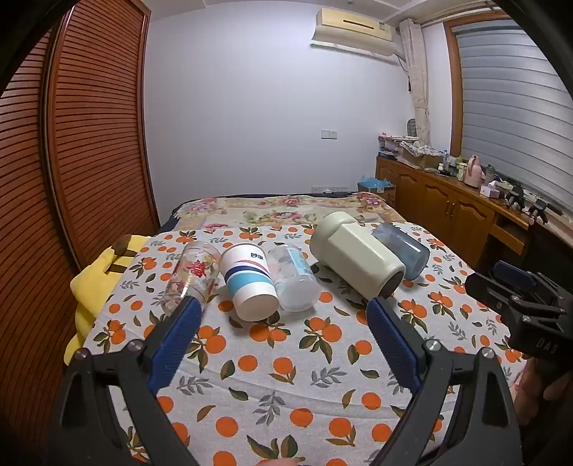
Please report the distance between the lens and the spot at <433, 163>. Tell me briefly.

Around 1.51 metres.

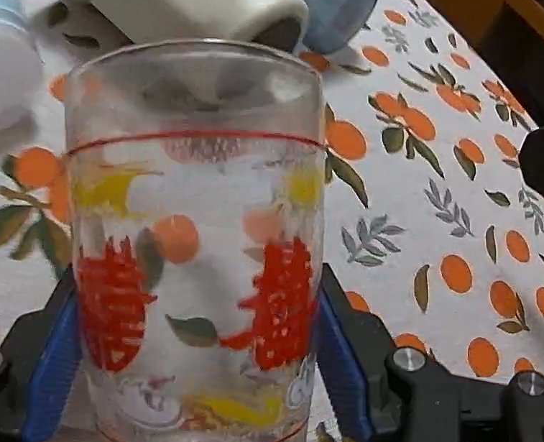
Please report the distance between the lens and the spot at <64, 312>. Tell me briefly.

Around 0.09 metres.

